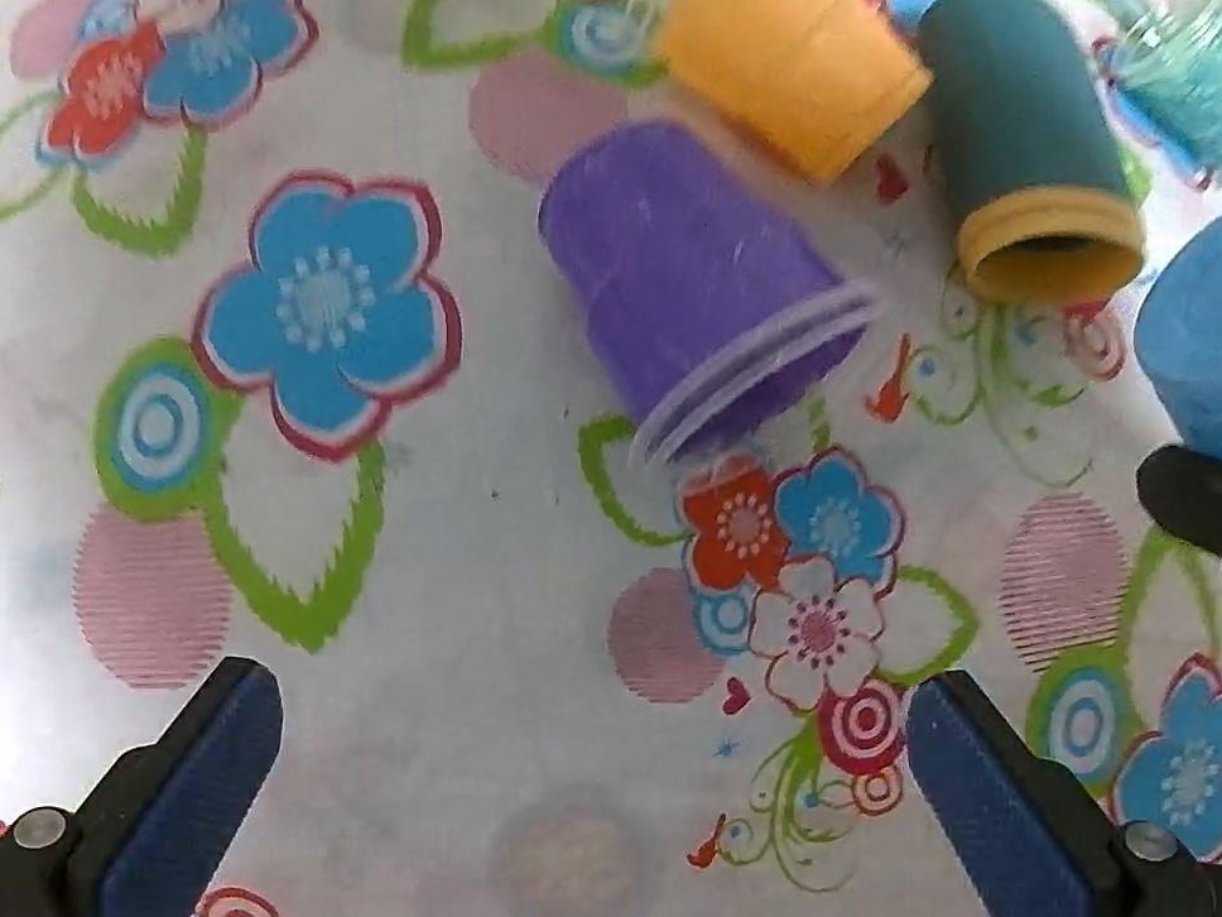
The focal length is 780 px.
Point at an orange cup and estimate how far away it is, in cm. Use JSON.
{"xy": [773, 34], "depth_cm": 19.5}
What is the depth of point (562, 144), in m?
0.242
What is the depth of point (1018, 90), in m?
0.201
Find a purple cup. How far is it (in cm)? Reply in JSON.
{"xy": [717, 313], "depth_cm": 16.2}
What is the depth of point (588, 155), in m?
0.189
